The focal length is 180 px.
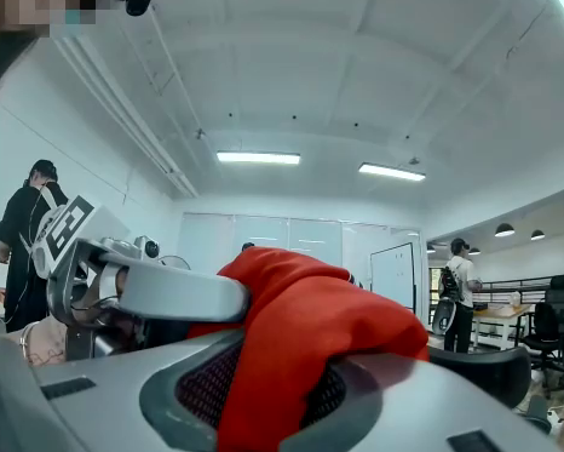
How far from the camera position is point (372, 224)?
3829 millimetres

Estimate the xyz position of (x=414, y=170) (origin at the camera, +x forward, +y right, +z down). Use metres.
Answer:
(3.631, 2.987, -1.266)

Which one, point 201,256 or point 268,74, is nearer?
point 268,74

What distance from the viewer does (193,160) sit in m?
3.58

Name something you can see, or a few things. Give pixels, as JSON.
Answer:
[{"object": "red garment", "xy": [291, 350]}]

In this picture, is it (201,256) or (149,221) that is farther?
(201,256)

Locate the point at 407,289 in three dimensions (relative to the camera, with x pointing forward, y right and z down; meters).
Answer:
(2.287, 1.803, 0.867)

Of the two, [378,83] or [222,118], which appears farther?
[222,118]

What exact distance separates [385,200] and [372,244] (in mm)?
1118

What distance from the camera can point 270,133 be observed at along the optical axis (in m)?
3.06

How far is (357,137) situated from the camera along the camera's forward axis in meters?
3.11

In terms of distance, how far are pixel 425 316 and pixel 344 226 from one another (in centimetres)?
297.6

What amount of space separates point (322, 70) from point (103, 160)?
3115 millimetres

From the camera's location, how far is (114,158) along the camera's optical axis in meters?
1.85

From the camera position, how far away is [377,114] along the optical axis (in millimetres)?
2656

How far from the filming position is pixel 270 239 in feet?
11.68

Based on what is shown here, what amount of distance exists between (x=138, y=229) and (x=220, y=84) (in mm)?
2574

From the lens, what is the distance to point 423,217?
4.02 metres
